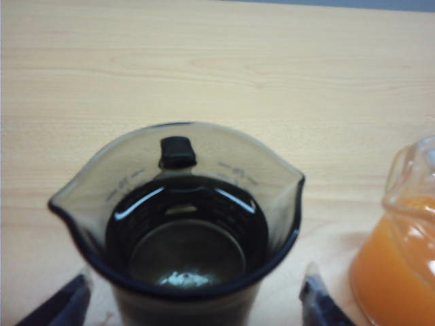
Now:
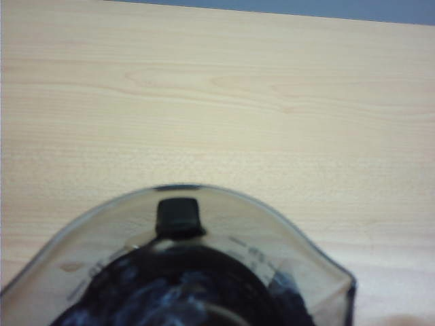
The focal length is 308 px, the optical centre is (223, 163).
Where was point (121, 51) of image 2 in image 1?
[105, 39]
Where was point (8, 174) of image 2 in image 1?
[16, 143]
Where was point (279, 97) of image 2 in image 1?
[252, 75]
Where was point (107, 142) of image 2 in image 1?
[101, 115]
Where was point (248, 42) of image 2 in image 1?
[223, 28]
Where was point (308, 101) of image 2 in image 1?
[278, 77]
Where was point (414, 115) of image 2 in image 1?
[370, 86]
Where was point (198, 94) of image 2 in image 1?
[179, 74]
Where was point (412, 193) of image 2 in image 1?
[363, 146]
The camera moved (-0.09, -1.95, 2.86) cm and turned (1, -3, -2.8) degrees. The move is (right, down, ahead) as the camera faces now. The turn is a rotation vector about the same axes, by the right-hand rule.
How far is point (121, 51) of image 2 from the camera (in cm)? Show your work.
In image 1: (105, 39)
Lens distortion: small
Without the rotation = (105, 39) rotated by (-1, 3, 2.8) degrees = (130, 42)
Disparity in x = 130 − 121 = 9 px, too small to triangulate
Estimated depth ≈ 27.3 cm
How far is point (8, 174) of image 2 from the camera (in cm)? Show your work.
In image 1: (16, 143)
Lens distortion: small
Without the rotation = (16, 143) rotated by (-1, 3, 2.8) degrees = (40, 140)
Disparity in y = 140 − 174 = -34 px
Pixels from centre = 140 − 163 = -23 px
Depth = (focal length × move down − pixels from centre × move ahead) ÷ disparity = (308 × (-1.95) − (-23) × 2.86) ÷ (-34) = (-600.6 − (-65.78)) ÷ (-34) = -534.82 ÷ (-34) = 15.7 cm
